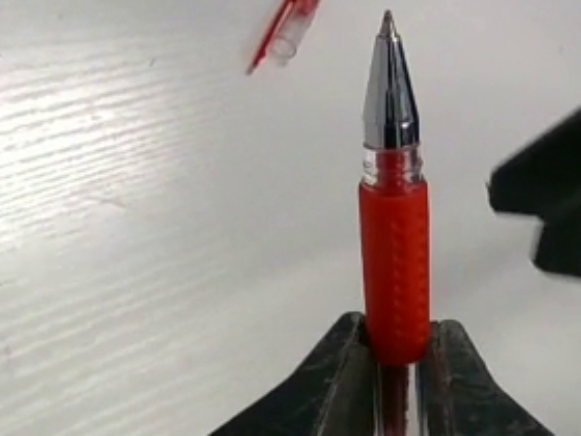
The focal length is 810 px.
- the spot at pixel (206, 225) depth estimate: 0.287 meters
- depth to the spot at pixel (561, 387): 0.353 meters
- range to the spot at pixel (413, 3): 0.382 meters
- the spot at pixel (71, 416) depth from viewpoint: 0.244 meters
- straight-line distance the spot at pixel (561, 387) to the spot at pixel (476, 227): 0.083 meters
- distance from camera to the spot at pixel (11, 185): 0.258 meters
